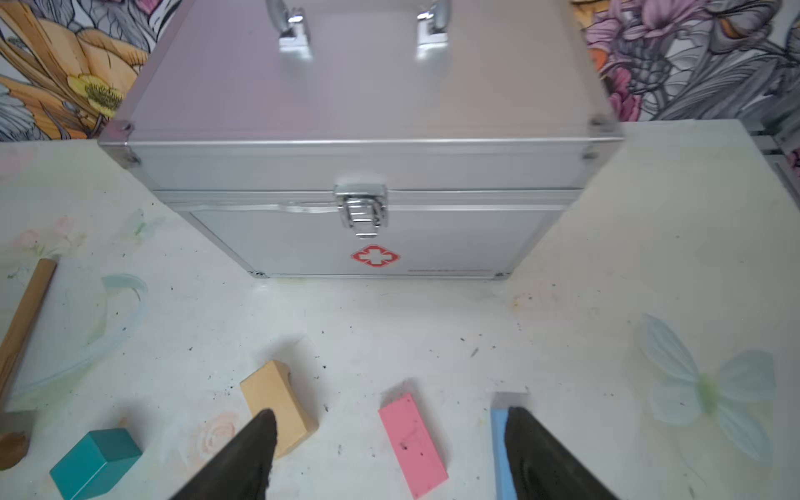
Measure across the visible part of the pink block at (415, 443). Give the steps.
Real span ~ 2.9 cm
Edge pixels: (394, 453), (431, 437)
Span in pixels = sqrt((431 - 394)**2 + (453 - 437)**2) = 40 px
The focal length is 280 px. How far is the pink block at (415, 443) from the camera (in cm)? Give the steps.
Distance from the camera = focal length * real span / span in pixels = 280 * 2.9 / 40 = 20.3 cm
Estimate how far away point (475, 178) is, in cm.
14.9
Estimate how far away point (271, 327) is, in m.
0.262
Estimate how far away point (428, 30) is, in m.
0.154
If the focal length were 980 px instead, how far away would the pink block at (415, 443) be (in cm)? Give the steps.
Distance from the camera = focal length * real span / span in pixels = 980 * 2.9 / 40 = 71.0 cm
